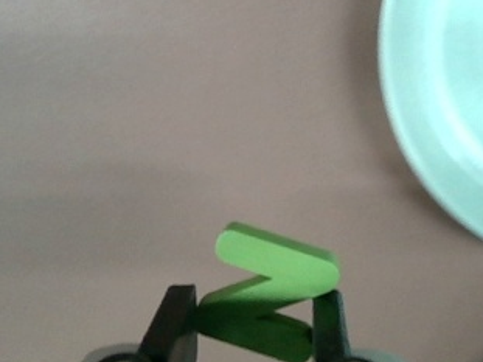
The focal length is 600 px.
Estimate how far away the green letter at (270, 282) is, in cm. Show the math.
Real span ≈ 3.0 cm
Edges: (248, 348), (285, 238)
Apparent span = √((285 - 248)² + (348 - 238)²) = 116 px
Depth = focal length × real span / apparent span = 600 × 3.0 / 116 = 15.5 cm
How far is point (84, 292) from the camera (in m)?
0.296
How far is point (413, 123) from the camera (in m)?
0.255
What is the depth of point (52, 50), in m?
0.276
